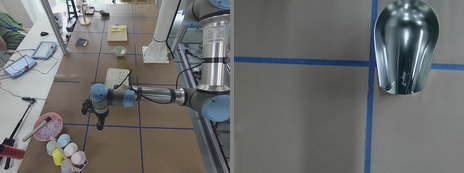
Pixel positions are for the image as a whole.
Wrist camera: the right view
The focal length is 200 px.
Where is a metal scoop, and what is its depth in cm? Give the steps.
Location: (405, 51)
Opposite edges: (374, 34), (438, 34)
Apparent size = 438 − 374 = 64 px
Physical size ≈ 9.6 cm
Depth = focal length × physical size ÷ apparent size = 200 × 9.6 ÷ 64 = 30.0 cm
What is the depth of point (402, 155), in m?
0.335
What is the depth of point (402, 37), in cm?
30.3
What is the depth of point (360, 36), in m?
0.345
